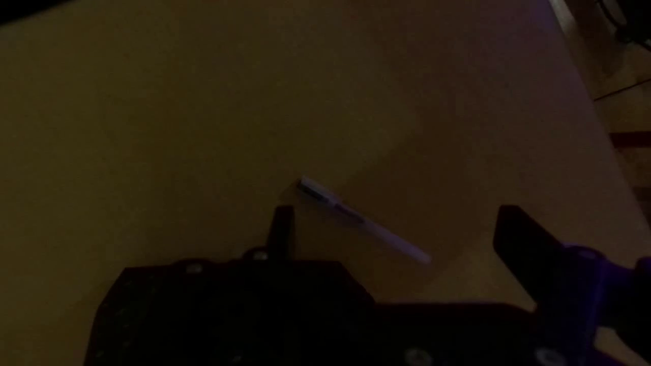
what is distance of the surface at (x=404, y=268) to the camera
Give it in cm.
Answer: 34.4 centimeters
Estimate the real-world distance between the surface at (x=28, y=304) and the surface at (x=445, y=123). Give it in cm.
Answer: 37.0 centimeters
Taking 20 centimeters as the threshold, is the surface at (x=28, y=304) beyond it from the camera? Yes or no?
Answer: yes
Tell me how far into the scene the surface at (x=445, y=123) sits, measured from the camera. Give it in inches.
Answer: 13.3 inches
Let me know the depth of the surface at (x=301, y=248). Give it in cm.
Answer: 32.3 centimeters
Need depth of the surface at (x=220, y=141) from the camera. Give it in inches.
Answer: 11.8 inches
